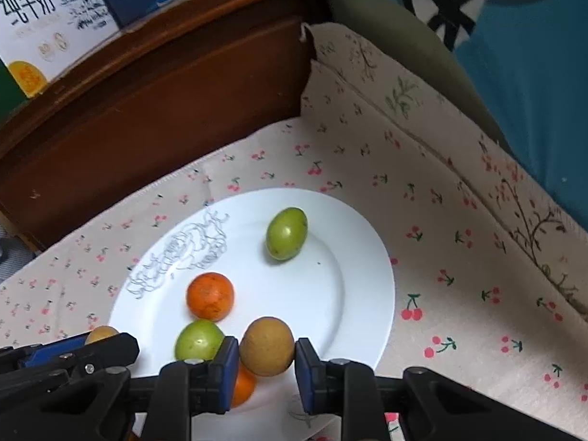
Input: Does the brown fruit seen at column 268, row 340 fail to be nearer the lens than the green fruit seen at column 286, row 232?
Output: no
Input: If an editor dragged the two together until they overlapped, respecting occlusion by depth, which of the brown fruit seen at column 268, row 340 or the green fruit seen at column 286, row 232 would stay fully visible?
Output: the brown fruit
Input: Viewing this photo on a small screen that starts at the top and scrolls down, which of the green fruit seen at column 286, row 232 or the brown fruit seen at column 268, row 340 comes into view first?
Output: the green fruit
